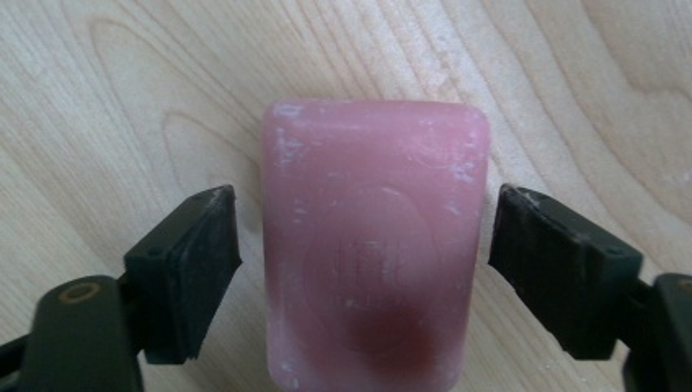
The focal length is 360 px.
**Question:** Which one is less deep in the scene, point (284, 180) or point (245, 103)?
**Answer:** point (284, 180)

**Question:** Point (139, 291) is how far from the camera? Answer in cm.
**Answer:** 6.2 centimeters

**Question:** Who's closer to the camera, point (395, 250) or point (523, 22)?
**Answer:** point (395, 250)

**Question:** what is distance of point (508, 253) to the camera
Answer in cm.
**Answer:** 8.4 centimeters

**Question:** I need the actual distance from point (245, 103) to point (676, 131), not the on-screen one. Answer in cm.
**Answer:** 12.2 centimeters

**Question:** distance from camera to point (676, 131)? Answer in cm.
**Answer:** 9.9 centimeters

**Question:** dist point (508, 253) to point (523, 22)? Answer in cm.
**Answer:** 6.1 centimeters

